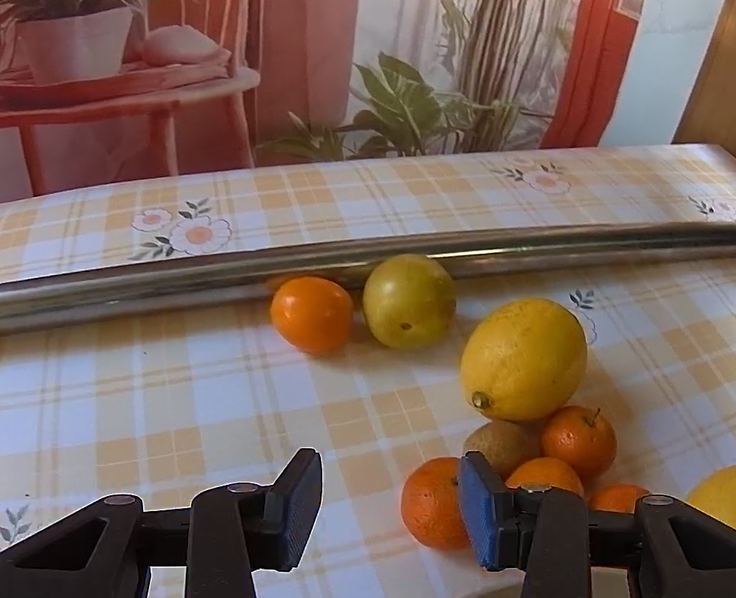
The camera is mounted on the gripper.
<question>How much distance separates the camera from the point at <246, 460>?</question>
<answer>around 228 mm</answer>
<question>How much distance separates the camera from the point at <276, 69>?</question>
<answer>around 631 mm</answer>
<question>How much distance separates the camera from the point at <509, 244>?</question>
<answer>around 317 mm</answer>
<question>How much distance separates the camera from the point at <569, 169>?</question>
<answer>around 455 mm</answer>
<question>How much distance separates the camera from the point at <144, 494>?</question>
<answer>around 210 mm</answer>
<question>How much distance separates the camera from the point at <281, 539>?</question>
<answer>around 94 mm</answer>
